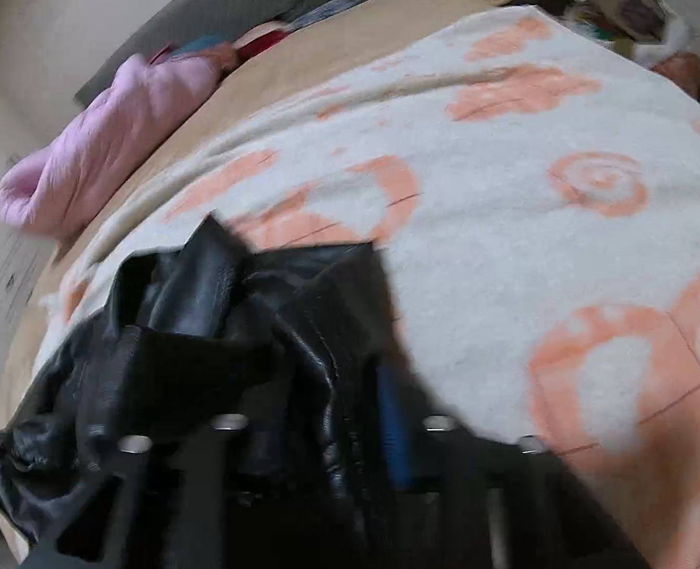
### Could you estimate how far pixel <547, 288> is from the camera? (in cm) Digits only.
12.7

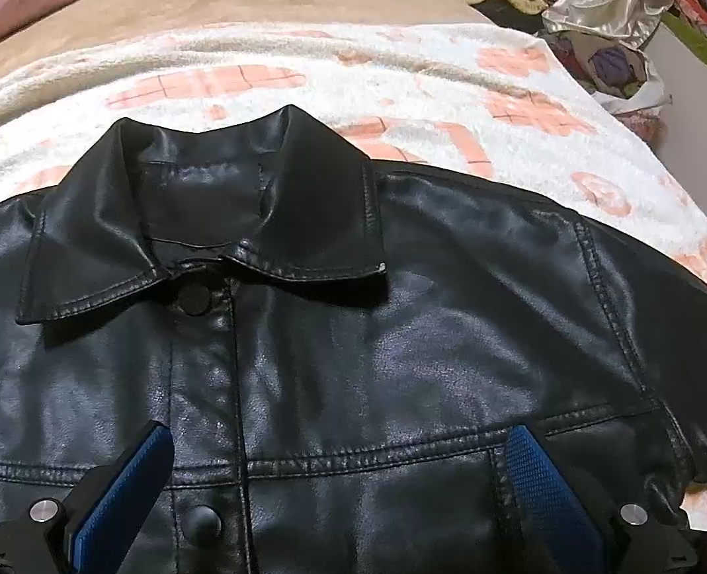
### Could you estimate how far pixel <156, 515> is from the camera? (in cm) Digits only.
12.0

